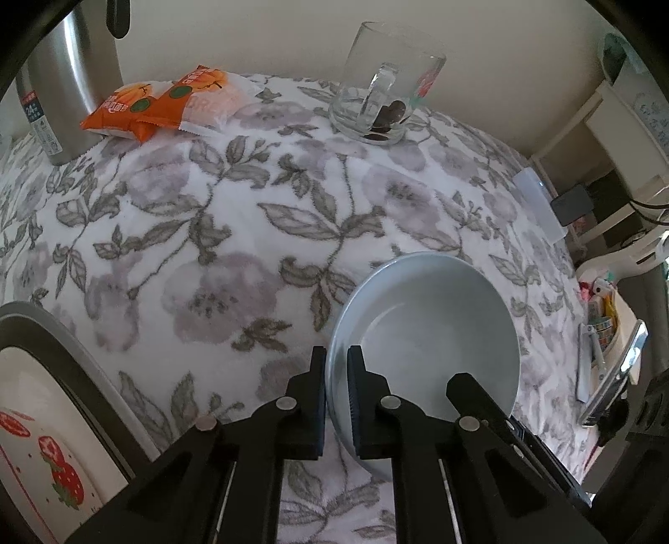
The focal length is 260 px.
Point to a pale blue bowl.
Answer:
(422, 335)

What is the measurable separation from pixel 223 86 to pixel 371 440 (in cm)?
26.5

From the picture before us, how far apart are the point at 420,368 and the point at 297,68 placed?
37.5 cm

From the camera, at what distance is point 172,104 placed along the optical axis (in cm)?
14.4

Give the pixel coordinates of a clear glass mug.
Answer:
[385, 83]

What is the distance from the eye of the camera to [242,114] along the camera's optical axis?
0.649ft

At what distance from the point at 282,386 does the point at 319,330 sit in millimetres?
41

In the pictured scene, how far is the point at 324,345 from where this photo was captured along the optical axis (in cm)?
15.3

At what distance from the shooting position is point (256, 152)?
0.183 metres

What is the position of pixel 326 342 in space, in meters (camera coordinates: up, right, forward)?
(-0.033, -0.004, 0.154)

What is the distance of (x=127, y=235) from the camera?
0.460ft

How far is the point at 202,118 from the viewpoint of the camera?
0.161 m

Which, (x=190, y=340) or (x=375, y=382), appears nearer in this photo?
(x=375, y=382)

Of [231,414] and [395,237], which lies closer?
[231,414]

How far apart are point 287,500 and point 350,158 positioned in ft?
0.853

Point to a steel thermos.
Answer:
(71,83)

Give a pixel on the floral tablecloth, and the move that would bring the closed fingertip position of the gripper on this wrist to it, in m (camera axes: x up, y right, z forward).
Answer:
[209, 234], offset (0.071, -0.083, 0.026)

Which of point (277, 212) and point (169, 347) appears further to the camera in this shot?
point (277, 212)

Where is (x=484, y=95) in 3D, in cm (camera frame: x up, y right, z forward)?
(31.4, 24.7, 27.5)

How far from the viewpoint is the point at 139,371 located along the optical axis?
11.8 cm

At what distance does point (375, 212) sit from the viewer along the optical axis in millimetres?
193
